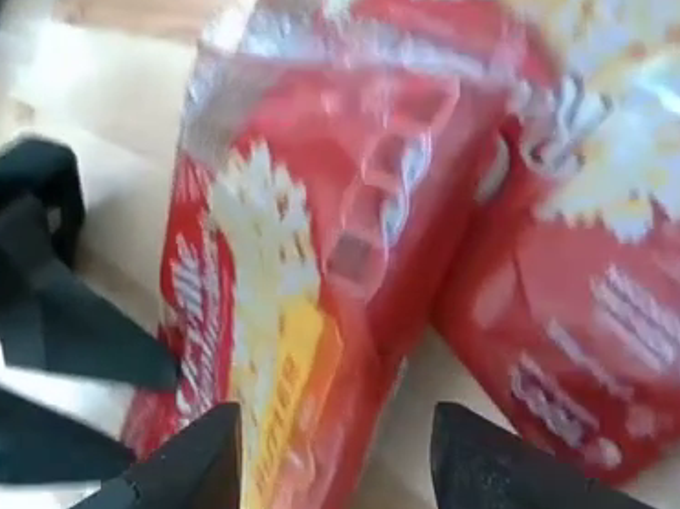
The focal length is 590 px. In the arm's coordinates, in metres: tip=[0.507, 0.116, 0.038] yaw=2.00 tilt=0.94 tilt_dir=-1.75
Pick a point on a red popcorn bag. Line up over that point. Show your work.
Red popcorn bag: at (657, 268)
Going straight down, the gripper lands at: (428, 422)
Offset right in the image ~ 0.044 m
Offset up in the image ~ 0.027 m
Image right, in the arm's axes = (cos(yaw), sin(yaw)) = (cos(2.00), sin(2.00)) = (-0.416, 0.909)
Image up, in the arm's axes = (-sin(yaw), cos(yaw)) = (-0.909, -0.416)
Move = offset right * image right + offset up * image up = 0.044 * (-0.416, 0.909) + 0.027 * (-0.909, -0.416) = (-0.043, 0.029) m
New position = tip + move = (0.507, 0.116) + (-0.043, 0.029) = (0.464, 0.145) m
Length of the move = sqrt((-0.043)**2 + 0.029**2) = 0.052 m
Already lined up (within 0.02 m)? 0.052 >= 0.02, so no
